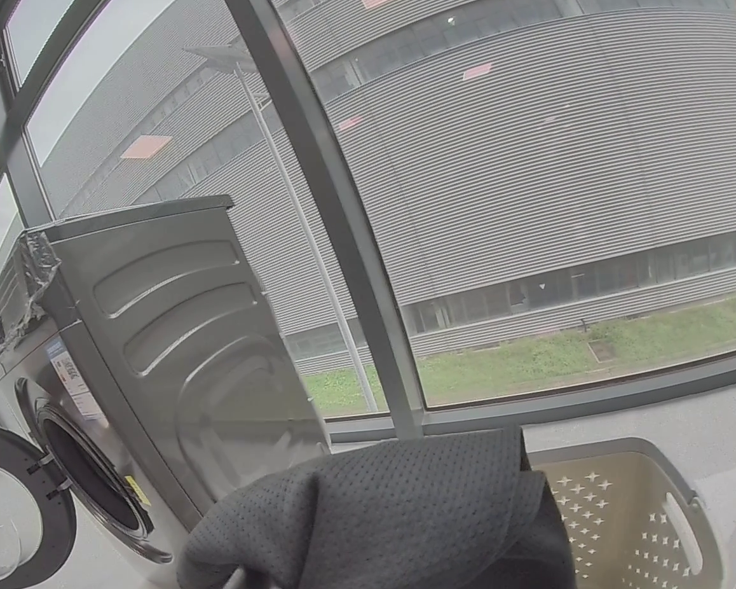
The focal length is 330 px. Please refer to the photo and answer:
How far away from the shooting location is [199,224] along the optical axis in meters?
0.51

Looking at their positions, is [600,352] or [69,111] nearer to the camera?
[600,352]

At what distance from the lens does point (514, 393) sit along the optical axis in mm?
1013

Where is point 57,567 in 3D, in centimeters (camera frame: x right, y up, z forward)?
(-72.7, -64.3, 38.8)

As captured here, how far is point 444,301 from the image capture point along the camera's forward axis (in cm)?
99.1

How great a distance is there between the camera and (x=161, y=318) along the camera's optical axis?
1.288ft

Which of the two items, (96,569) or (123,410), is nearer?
(123,410)

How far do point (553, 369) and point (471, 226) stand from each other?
19.50 inches

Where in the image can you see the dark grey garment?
[410,516]

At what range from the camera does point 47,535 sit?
39.5 centimetres

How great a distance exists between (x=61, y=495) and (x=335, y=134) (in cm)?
117.6

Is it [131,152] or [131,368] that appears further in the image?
[131,152]

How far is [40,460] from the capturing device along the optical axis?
43.8 cm

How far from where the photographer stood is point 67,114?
1.06 meters

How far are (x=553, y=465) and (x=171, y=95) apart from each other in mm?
1410

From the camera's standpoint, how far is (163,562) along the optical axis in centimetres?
42.1

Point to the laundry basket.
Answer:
[639, 530]

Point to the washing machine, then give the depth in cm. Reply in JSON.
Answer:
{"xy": [182, 326], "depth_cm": 42.4}

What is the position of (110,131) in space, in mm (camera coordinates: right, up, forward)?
(-988, 718, 1039)

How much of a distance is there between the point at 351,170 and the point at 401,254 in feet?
0.91
